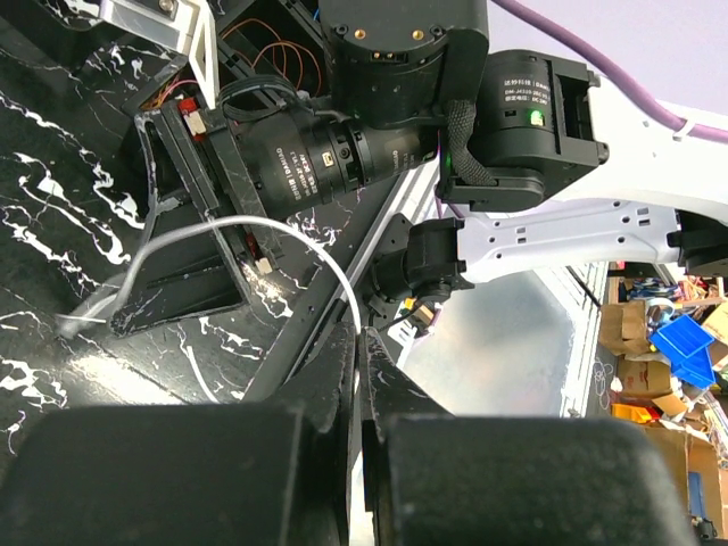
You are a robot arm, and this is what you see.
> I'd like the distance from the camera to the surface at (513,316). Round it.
about 78 cm
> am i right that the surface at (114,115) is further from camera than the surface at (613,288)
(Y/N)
N
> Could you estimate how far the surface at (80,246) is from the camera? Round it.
about 39 cm
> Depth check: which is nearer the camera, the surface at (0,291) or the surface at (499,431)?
the surface at (499,431)
